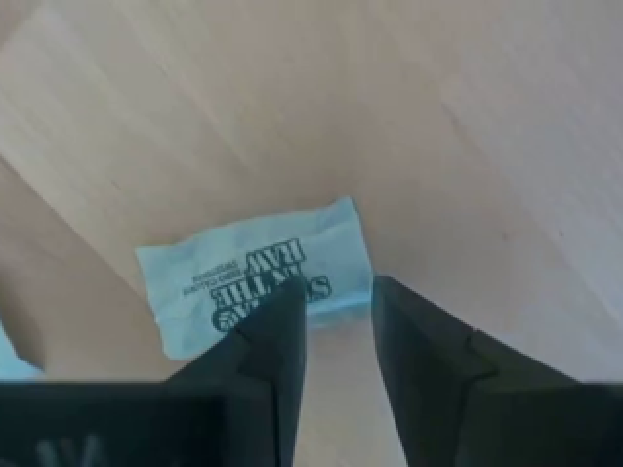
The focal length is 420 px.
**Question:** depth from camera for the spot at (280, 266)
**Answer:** 108 mm

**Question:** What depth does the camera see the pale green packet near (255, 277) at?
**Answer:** 108 mm

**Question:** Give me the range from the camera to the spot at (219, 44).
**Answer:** 101 mm

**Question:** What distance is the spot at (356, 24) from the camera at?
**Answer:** 100 mm

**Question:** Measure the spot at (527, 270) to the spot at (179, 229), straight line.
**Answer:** 91 mm

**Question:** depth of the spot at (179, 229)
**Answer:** 109 mm

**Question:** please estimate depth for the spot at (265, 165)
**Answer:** 106 mm

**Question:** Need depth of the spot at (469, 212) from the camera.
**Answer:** 109 mm

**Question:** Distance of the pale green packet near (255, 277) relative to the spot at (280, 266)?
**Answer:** 7 mm

